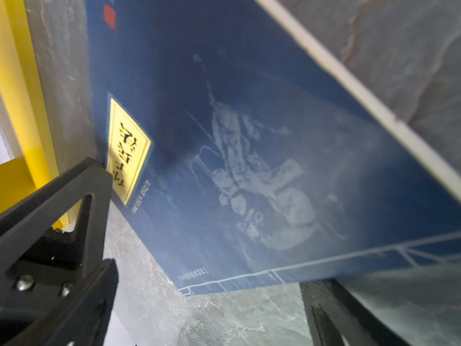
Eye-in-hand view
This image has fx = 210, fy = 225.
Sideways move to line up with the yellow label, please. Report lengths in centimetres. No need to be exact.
left by 5
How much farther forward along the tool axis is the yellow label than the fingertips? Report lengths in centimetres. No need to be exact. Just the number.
7
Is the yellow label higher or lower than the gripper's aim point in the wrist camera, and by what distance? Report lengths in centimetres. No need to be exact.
up by 3
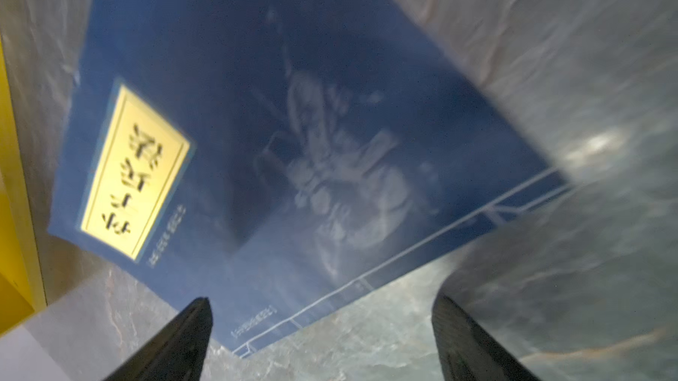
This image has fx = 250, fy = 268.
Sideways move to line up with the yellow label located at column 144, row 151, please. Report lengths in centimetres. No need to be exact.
left by 7
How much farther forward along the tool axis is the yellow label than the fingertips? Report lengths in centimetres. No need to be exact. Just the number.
3
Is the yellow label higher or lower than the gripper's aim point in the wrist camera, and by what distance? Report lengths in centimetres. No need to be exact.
up by 5
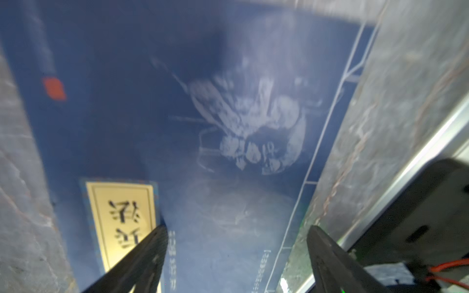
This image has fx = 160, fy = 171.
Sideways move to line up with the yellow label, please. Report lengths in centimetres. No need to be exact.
left by 7
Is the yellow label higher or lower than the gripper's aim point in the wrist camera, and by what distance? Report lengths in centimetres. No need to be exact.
up by 1
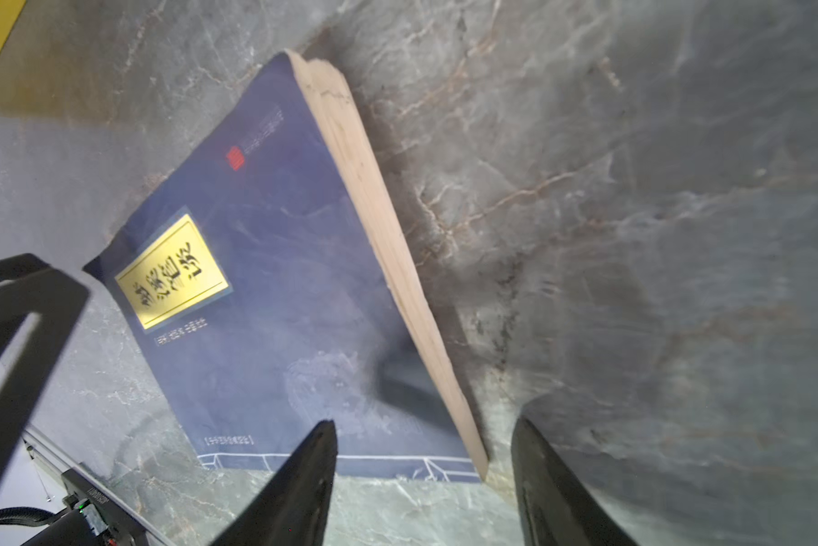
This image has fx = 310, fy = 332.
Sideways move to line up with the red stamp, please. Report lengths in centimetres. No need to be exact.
left by 6
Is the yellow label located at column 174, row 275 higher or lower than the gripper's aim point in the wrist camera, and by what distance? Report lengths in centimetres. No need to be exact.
up by 2
